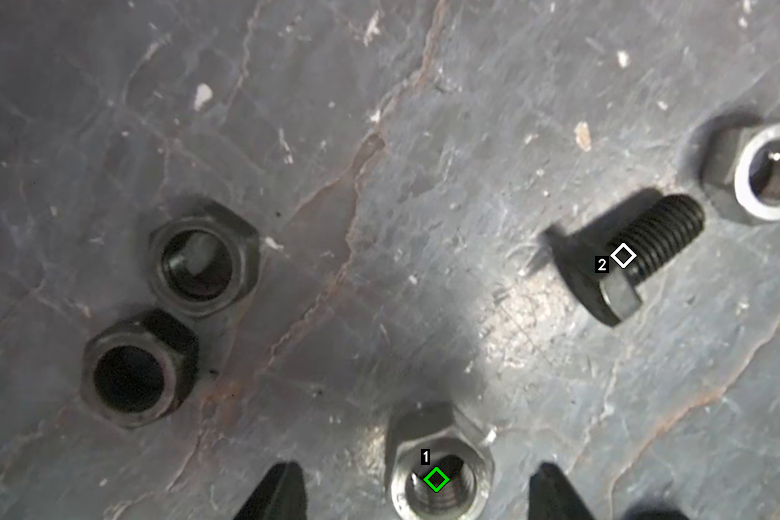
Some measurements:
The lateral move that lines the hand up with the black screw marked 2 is 48 millimetres to the right.
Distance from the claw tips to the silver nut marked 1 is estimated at 29 millimetres.
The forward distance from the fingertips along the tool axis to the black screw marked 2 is 32 millimetres.
